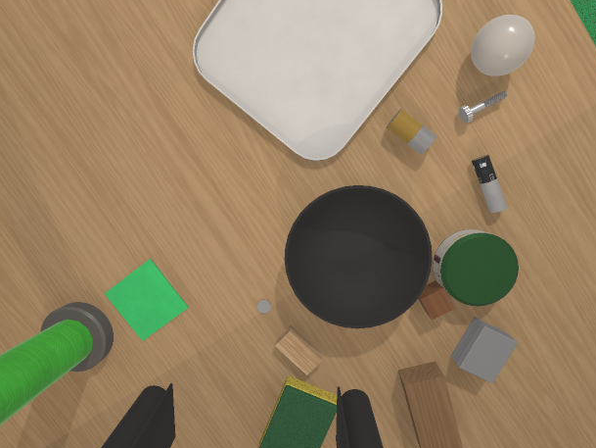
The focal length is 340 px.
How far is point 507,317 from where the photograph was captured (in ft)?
1.39

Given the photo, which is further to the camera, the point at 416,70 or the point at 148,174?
the point at 148,174

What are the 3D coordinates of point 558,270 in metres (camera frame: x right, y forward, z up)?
(0.313, 0.413, -0.055)

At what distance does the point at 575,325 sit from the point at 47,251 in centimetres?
67.7

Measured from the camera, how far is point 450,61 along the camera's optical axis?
390 mm

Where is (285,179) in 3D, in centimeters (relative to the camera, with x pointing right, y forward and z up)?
(-1.6, 41.9, 5.4)

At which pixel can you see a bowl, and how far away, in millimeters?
(358, 257), 422 millimeters

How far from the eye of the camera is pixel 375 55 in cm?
39.1

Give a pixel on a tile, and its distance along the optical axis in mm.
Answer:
(146, 300), 449 mm

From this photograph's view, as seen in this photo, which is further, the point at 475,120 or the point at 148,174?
the point at 148,174

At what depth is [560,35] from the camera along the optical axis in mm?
380

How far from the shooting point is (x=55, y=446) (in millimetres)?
489

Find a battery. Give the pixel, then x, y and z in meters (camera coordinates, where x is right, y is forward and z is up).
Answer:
[411,131], at (0.125, 0.378, 0.101)

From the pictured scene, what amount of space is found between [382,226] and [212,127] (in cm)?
23.7

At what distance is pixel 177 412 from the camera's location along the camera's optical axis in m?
0.47

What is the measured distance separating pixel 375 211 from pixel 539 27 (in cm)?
26.9

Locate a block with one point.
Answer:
(298,350)

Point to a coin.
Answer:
(263, 306)

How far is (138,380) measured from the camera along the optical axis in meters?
0.47

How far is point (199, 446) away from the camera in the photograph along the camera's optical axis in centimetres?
47.5

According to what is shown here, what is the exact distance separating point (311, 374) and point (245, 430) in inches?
4.89

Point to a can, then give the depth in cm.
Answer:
(476, 267), 38.4 cm
